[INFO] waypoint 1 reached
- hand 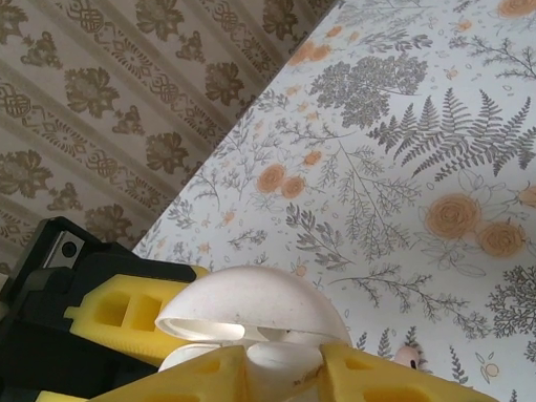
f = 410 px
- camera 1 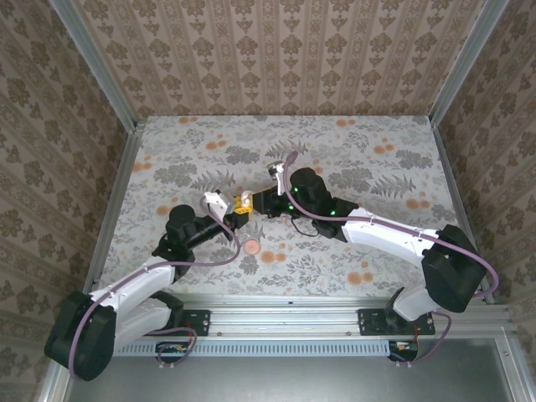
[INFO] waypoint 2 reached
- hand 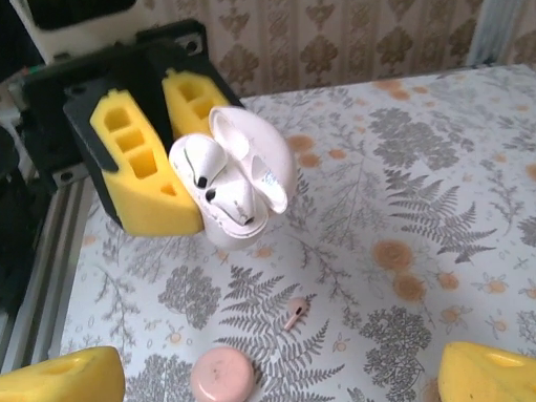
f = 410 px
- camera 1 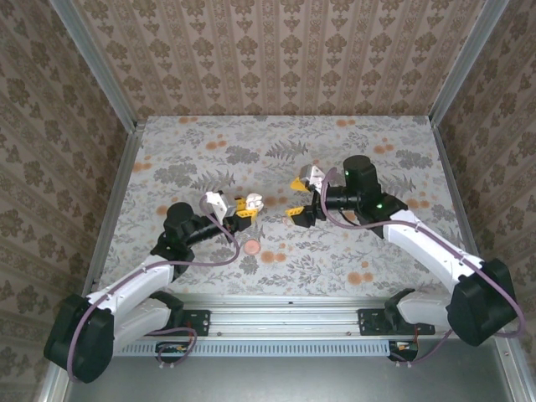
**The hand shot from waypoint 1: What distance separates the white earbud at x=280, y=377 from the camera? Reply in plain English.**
Measured from the camera, the white earbud at x=280, y=377 is 83 mm away.

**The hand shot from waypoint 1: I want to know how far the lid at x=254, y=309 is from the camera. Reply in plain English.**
The range from the camera to the lid at x=254, y=309 is 91 mm.

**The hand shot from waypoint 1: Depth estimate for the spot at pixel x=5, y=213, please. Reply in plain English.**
The distance between the lens and the spot at pixel x=5, y=213 is 549 mm.

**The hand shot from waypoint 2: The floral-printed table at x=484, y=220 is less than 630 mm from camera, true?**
Yes

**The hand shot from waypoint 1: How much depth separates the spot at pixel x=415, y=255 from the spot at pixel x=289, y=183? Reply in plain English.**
Behind the spot at pixel x=415, y=255, at a greater camera distance, sits the spot at pixel x=289, y=183, by 136 mm.

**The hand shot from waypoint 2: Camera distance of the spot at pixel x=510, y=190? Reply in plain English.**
The distance from the camera to the spot at pixel x=510, y=190 comes out to 470 mm.

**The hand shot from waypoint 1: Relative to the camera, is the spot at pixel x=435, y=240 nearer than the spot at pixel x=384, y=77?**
Yes

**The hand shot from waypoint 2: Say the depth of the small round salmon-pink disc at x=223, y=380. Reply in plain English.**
The distance from the camera to the small round salmon-pink disc at x=223, y=380 comes out to 308 mm.

